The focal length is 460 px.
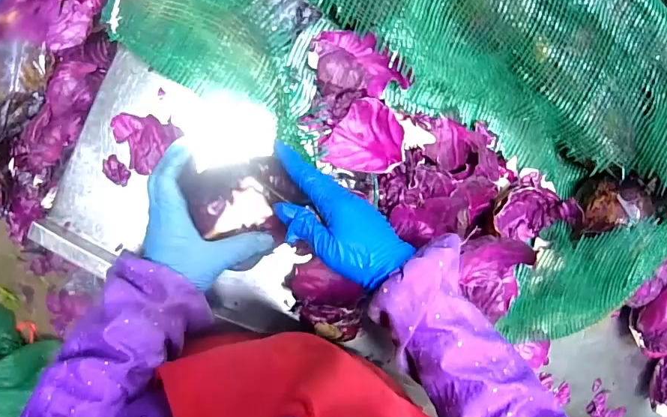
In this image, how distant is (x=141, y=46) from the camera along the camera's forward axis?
1.428 ft

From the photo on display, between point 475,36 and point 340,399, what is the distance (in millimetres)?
385

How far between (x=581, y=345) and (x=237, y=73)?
613 millimetres

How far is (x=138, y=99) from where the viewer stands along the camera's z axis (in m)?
0.477

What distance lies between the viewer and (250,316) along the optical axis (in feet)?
1.723

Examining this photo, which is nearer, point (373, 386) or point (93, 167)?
point (373, 386)

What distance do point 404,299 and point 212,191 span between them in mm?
193

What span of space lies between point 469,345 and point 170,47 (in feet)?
1.335

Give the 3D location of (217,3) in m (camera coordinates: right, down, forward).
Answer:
(-0.113, -0.208, 0.424)

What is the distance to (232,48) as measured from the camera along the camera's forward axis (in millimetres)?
457

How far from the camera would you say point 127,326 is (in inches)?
13.49

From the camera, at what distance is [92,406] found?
31.4 centimetres

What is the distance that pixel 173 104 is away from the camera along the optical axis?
0.486 metres

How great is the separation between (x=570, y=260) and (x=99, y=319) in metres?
0.515

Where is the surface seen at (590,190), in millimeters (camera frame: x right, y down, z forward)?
(329, -12, 521)

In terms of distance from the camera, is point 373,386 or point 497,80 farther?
point 497,80

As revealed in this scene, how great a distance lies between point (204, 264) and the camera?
39.2 centimetres

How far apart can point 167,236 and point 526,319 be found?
44.4cm

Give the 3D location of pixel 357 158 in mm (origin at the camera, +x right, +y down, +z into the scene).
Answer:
(27, -54, 507)

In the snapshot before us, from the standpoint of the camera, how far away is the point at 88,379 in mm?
323
